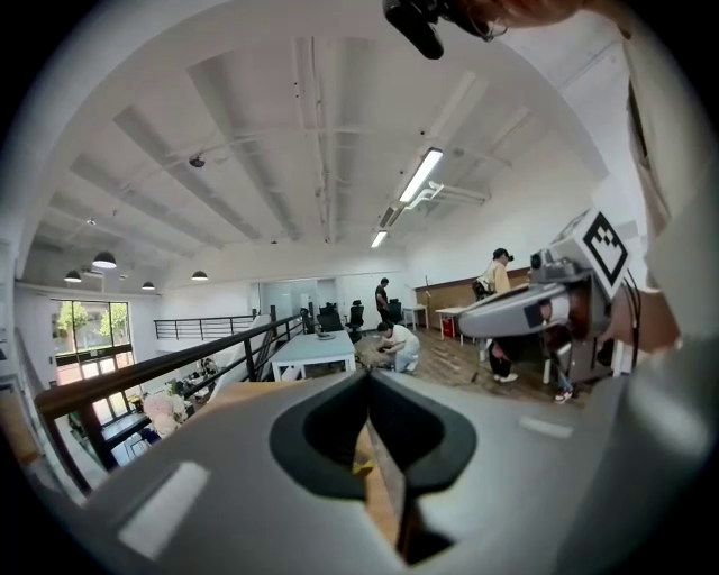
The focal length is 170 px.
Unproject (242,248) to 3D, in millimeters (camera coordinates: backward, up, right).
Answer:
(-5388, 1428, -4479)

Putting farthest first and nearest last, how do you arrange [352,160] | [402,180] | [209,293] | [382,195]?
[209,293] → [382,195] → [402,180] → [352,160]

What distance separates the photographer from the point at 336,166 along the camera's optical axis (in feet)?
8.672

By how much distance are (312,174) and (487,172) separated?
3.257m

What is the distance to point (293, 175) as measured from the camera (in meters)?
2.794

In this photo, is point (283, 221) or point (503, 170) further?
point (283, 221)

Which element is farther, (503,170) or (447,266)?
(447,266)

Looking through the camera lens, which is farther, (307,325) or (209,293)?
(209,293)

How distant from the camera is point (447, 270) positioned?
426.6 cm

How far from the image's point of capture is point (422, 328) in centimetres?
556.9

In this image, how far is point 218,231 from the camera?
426.6 cm

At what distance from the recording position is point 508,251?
2428mm

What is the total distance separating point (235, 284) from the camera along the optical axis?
532.3 centimetres

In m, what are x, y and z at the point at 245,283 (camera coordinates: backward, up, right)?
(-5.418, 0.139, -4.282)

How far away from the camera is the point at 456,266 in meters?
3.909

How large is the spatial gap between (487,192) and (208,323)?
29.919ft

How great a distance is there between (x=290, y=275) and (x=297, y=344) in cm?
436.6

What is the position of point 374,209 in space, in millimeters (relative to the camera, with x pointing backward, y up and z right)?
(-4223, 2059, 288)

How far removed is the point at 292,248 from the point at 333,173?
384.0 cm

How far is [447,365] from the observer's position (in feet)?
8.405

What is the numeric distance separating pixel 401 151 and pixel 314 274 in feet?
15.482

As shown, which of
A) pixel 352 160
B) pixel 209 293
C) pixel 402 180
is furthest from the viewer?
pixel 209 293

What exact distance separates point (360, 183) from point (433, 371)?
12.381ft
